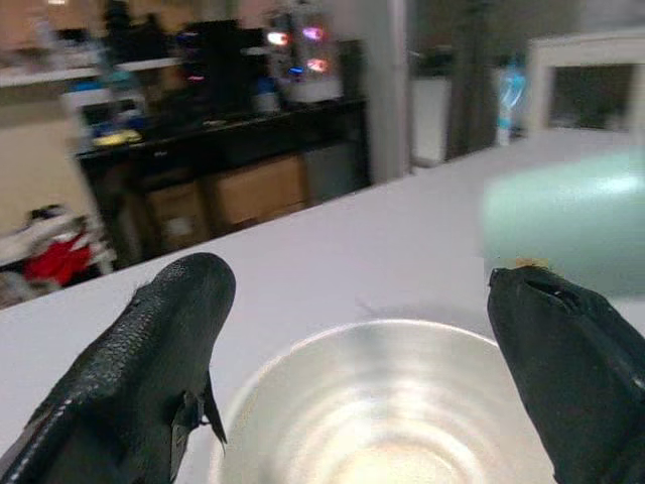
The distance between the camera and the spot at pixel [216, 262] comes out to 9.6 centimetres.
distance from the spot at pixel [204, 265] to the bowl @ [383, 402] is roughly 16.8 centimetres
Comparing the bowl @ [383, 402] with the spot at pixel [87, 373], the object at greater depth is the bowl @ [383, 402].
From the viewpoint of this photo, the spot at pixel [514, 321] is 8.9 centimetres away.
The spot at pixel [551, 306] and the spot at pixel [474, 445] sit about 15.8 centimetres from each other.
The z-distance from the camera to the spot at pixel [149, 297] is 7.4 centimetres.
